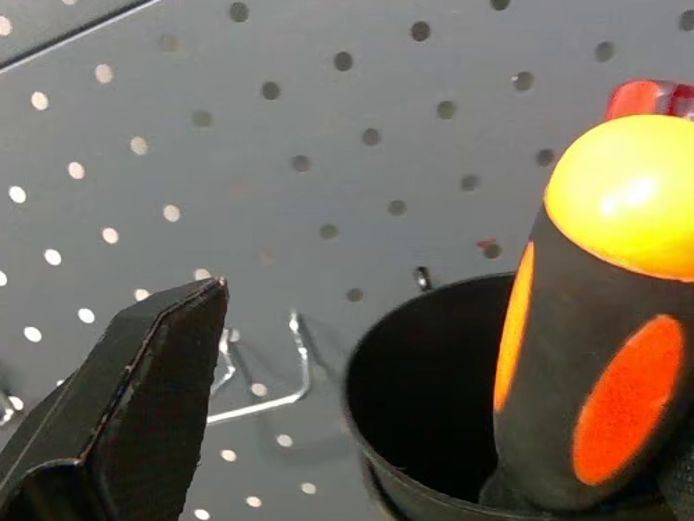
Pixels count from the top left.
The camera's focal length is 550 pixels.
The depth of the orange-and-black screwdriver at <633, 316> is 7cm.
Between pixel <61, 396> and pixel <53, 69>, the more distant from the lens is pixel <53, 69>.
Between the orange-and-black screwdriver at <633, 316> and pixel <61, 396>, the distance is 7cm.
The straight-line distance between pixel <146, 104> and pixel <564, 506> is 18cm.
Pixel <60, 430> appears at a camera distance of 6cm.
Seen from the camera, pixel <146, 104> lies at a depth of 20cm.
